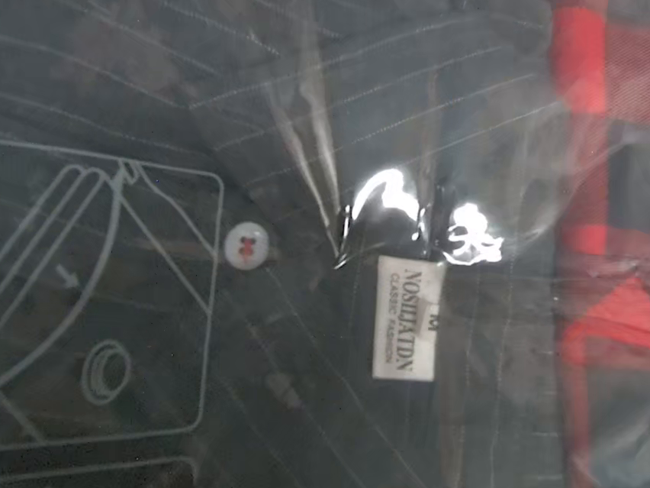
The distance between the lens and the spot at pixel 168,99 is 13.3 cm.
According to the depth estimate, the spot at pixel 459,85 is 15.1 cm from the camera.
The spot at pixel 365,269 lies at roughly 14.4 cm from the camera.
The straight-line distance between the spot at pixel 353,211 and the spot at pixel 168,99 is 5.3 cm.
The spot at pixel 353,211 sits 14.5 cm from the camera.
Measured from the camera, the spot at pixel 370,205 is 14.6 cm away.
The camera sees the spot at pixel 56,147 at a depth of 12.3 cm.
